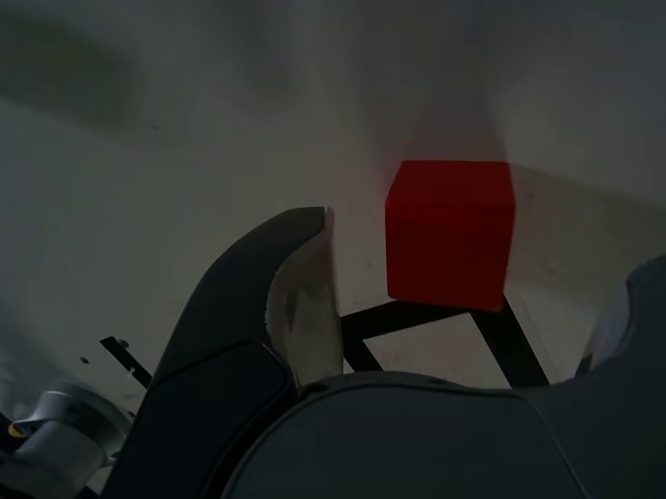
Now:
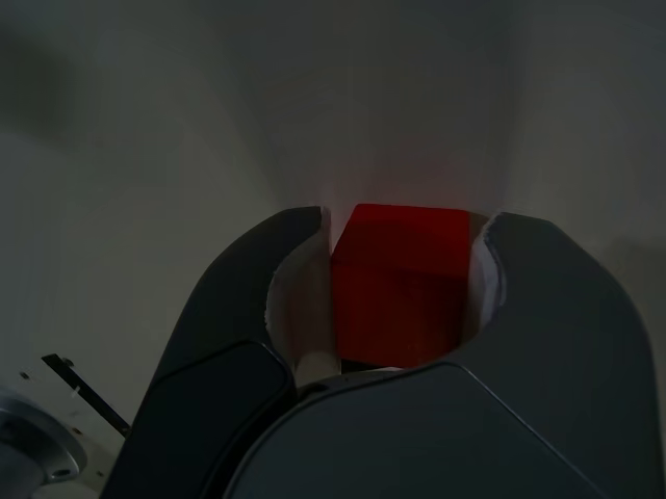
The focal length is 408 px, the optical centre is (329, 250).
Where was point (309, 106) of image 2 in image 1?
[339, 74]
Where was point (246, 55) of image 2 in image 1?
[282, 33]
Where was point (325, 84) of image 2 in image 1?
[353, 53]
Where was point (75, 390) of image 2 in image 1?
[130, 371]
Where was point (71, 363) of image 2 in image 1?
[126, 344]
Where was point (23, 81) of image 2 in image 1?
[89, 78]
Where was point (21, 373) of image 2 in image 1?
[81, 358]
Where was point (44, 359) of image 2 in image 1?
[102, 342]
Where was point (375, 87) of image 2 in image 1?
[398, 51]
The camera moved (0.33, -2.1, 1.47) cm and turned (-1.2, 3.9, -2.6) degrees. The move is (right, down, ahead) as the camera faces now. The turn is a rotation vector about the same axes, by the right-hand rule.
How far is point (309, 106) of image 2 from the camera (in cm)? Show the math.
Same point in image 1: (339, 74)
Lens distortion: small
Without the rotation = (339, 74) rotated by (1.2, -3.9, 2.6) degrees = (319, 64)
Disparity in y = 64 - 106 = -42 px
Pixels from centre = 64 - 250 = -186 px
Depth = (focal length * move down - pixels from centre * move ahead) / disparity = (408 * (-2.1) - (-186) * 1.47) / (-42) = (-856.8 - (-273.42)) / (-42) = -583.38 / (-42) = 13.9 cm
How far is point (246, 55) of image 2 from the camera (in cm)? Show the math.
Same point in image 1: (282, 33)
Lens distortion: small
Without the rotation = (282, 33) rotated by (1.2, -3.9, 2.6) degrees = (263, 17)
Disparity in y = 17 - 55 = -38 px
Pixels from centre = 17 - 250 = -233 px
Depth = (focal length * move down - pixels from centre * move ahead) / disparity = (408 * (-2.1) - (-233) * 1.47) / (-38) = (-856.8 - (-342.51)) / (-38) = -514.29 / (-38) = 13.5 cm
